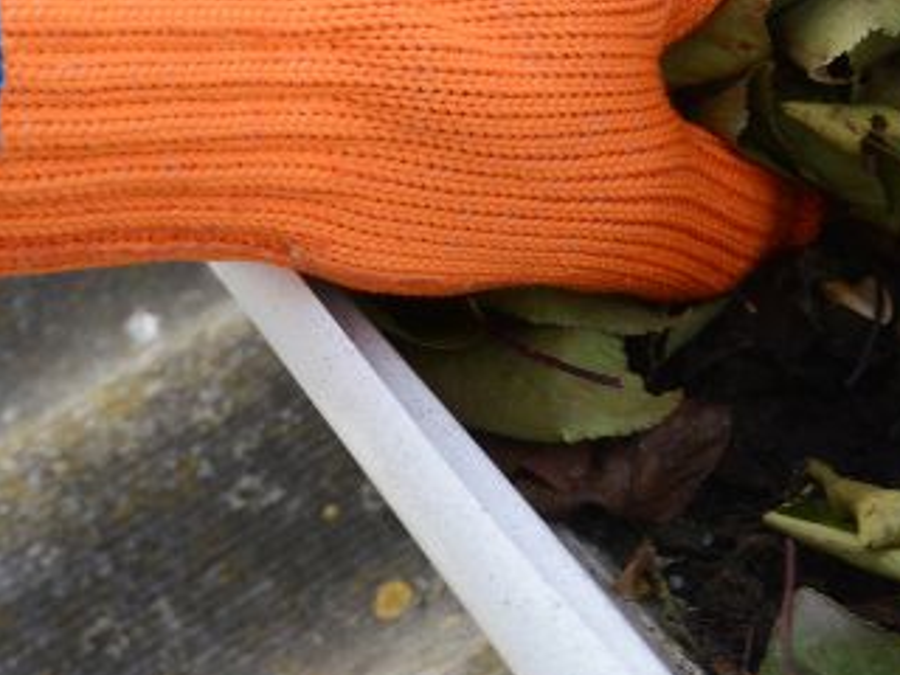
the brown dried leaf at [625, 468] range from camera	607 mm
the spot at [313, 499] camera depth	718 mm
camera distance the spot at [144, 521] minus the spot at [670, 527]	120 mm
depth reading for the spot at [825, 105]	620 mm
